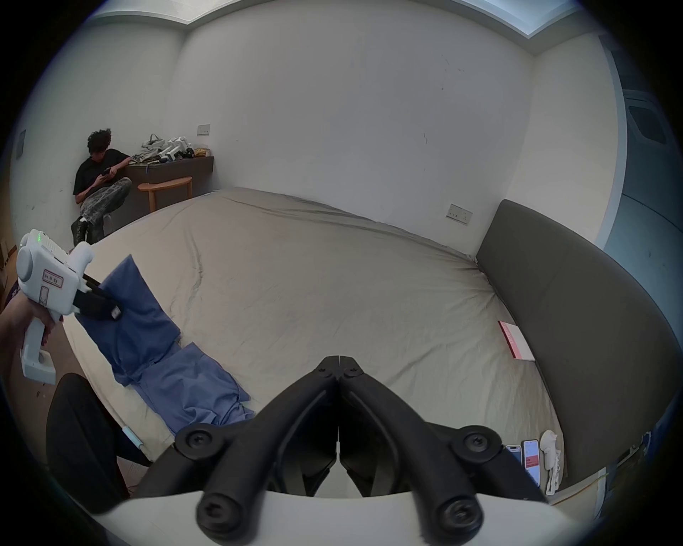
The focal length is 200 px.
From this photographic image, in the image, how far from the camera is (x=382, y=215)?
1344 millimetres

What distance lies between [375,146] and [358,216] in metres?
0.49

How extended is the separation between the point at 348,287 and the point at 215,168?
166.3 cm

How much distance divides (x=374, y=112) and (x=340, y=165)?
0.43 m

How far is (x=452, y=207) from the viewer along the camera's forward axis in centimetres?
119.4

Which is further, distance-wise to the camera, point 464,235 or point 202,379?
point 464,235

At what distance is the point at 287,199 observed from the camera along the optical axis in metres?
1.32

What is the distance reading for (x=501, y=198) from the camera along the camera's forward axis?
1.06 m

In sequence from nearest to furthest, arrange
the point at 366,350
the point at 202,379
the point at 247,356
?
the point at 202,379, the point at 247,356, the point at 366,350

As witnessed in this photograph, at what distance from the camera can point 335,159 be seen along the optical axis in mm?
1218

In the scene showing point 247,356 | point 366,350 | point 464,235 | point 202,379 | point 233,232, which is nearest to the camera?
point 202,379

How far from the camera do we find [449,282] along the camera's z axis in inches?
34.30

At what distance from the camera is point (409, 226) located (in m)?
1.34

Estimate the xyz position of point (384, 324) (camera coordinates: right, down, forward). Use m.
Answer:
(0.123, 0.146, 0.561)

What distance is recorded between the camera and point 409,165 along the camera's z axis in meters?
1.14

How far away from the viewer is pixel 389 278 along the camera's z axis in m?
0.78

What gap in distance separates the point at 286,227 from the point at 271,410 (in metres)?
0.97

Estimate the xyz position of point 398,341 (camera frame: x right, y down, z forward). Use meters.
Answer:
(0.155, 0.185, 0.516)

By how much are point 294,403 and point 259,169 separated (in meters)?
1.66

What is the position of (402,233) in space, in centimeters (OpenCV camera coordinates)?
(39.9, -26.6, 128.0)

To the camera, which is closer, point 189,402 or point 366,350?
point 189,402

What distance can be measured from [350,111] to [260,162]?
75.9cm

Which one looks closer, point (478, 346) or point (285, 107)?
point (478, 346)
